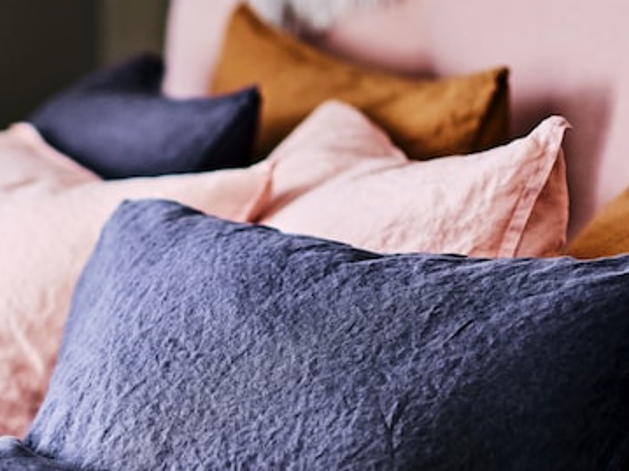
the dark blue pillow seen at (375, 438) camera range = 242 cm.
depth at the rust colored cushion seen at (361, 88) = 340 cm.
